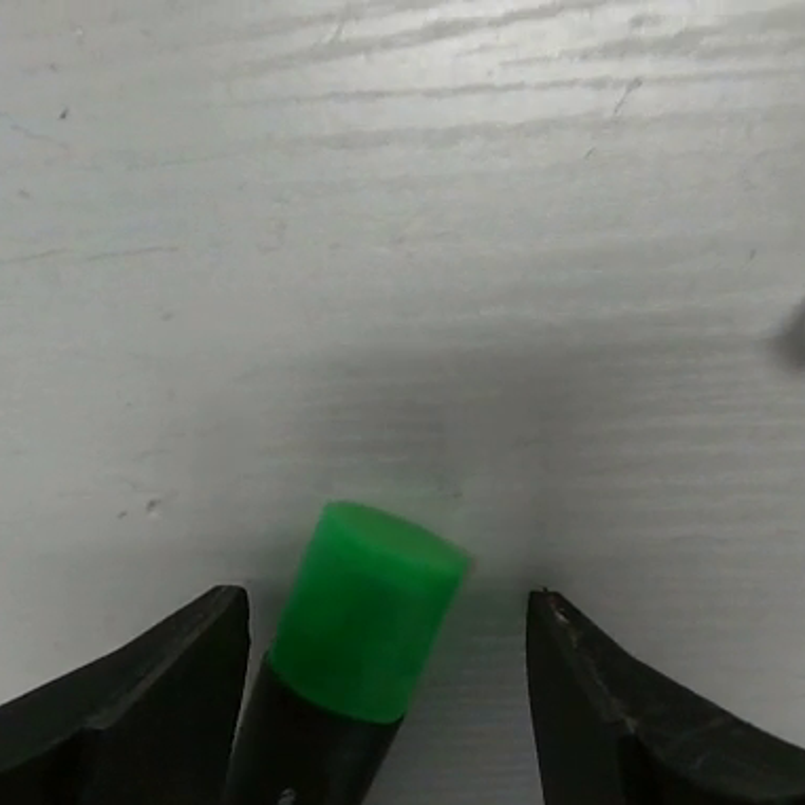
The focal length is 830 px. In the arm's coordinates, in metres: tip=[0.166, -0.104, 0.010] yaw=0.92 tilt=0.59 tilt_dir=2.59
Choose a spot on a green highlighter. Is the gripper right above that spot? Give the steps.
Green highlighter: at (341, 708)
Where the gripper would land: (383, 608)
Error right in the picture ≈ -0.005 m
Error up in the picture ≈ -0.014 m
Picture right, in the arm's axes = (cos(yaw), sin(yaw)) = (cos(0.92), sin(0.92)) = (0.606, 0.796)
Picture up, in the arm's axes = (-sin(yaw), cos(yaw)) = (-0.796, 0.606)
Move = error right × picture right + error up × picture up = -0.005 × (0.606, 0.796) + (-0.014) × (-0.796, 0.606) = (0.008, -0.012) m
Goal = tip + move = (0.166, -0.104) + (0.008, -0.012) = (0.174, -0.116) m
Length of the move = √(0.008² + (-0.012)²) = 0.014 m
Lined up (within 0.02 m)? 0.014 < 0.02, so yes
